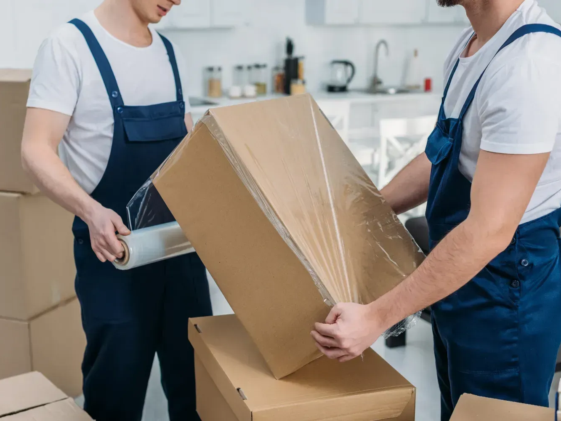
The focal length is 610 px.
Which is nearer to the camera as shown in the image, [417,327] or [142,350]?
[142,350]

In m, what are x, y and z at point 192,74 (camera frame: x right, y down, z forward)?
(-0.63, -0.98, 4.39)

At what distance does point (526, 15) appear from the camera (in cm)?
101

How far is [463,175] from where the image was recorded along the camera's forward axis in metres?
1.09

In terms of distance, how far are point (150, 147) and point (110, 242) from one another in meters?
0.37

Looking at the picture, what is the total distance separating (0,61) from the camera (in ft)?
10.9

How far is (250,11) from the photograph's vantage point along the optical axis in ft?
14.5

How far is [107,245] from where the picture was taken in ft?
4.17

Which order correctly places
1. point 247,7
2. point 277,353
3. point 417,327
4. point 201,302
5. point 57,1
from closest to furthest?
point 277,353
point 201,302
point 417,327
point 57,1
point 247,7

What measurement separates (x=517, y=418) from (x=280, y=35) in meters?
4.09

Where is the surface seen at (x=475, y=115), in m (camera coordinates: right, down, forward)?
(0.33, -0.16, 1.02)

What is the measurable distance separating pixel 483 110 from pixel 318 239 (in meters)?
0.34

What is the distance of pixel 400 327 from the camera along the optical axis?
3.64 feet

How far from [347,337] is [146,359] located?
78cm

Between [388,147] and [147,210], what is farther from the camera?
[388,147]

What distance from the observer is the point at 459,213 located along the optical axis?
43.7 inches

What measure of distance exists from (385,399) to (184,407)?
77cm

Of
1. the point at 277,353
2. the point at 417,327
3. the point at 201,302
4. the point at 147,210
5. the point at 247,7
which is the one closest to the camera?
the point at 277,353

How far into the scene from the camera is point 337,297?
998 millimetres

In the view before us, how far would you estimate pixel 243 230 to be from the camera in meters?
1.03

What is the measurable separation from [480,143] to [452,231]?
0.48 feet

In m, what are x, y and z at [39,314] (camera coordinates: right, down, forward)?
(-0.79, 0.34, 2.00)

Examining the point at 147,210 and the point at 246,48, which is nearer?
the point at 147,210
